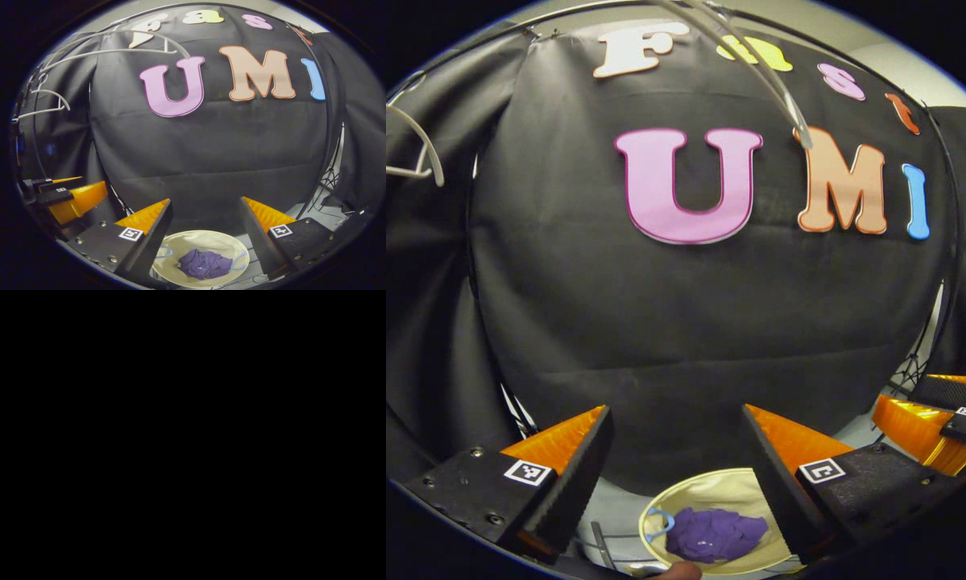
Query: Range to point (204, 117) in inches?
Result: 19.4
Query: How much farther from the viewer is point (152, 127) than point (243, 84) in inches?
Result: 3.7
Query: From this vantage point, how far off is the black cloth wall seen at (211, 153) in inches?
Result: 20.9
